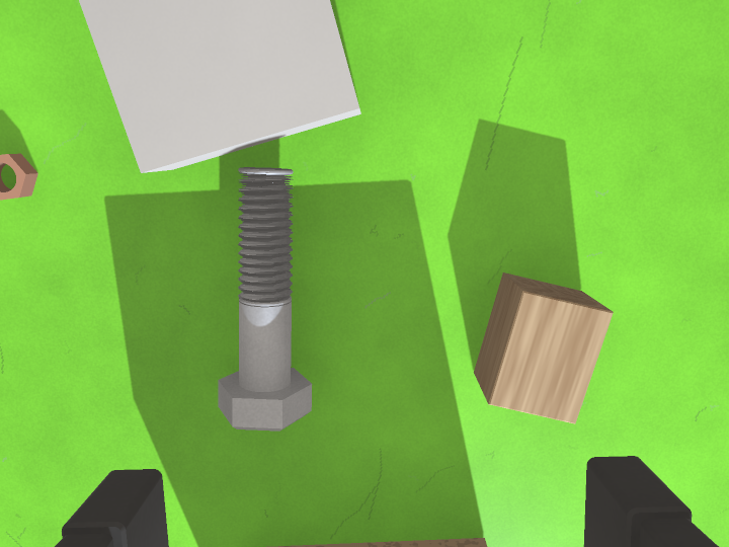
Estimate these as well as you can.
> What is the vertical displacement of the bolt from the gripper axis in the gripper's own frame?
Up: 0.019 meters
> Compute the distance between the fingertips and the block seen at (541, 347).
Roughly 0.081 meters
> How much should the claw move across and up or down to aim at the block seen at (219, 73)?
Left: 0.039 meters, up: 0.083 meters
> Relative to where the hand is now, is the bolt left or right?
Left
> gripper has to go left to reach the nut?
Yes
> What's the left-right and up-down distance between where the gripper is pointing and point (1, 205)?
Left: 0.114 meters, up: 0.049 meters
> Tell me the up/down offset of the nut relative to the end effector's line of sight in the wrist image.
Up: 0.057 meters
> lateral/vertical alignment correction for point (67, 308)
Left: 0.097 meters, up: 0.016 meters
